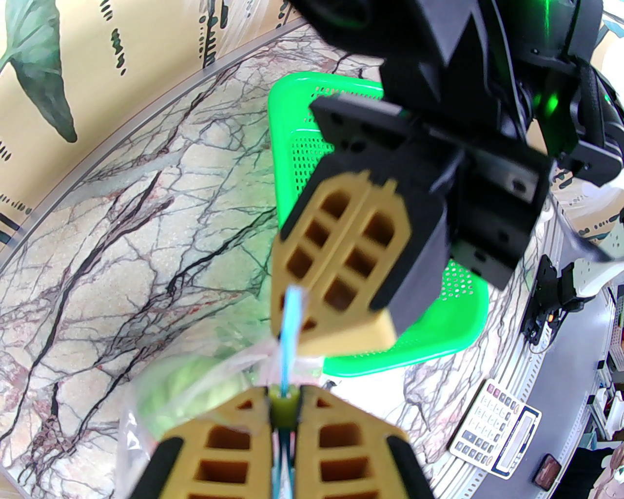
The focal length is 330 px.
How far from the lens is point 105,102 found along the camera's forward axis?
36.6 cm

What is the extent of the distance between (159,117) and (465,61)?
455mm

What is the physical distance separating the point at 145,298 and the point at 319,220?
0.320 metres

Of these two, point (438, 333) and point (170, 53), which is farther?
point (170, 53)

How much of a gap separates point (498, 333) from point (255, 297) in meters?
0.422

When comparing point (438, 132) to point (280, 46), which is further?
point (280, 46)

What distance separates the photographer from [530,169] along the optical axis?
7.6cm

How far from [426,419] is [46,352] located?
20.92 inches

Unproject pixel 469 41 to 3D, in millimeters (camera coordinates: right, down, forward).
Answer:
(54, -58, 68)

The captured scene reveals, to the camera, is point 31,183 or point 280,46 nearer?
point 31,183

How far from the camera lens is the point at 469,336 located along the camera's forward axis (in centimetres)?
32.6

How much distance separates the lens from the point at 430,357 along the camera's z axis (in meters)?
0.313

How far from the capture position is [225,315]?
37.7 centimetres

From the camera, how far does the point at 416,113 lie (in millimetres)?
106

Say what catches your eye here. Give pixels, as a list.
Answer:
- zipper (293, 316)

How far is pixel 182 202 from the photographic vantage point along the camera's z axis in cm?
40.7

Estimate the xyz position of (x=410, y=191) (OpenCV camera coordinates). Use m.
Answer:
(0.038, -0.014, 0.091)

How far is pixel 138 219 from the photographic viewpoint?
38.8 centimetres
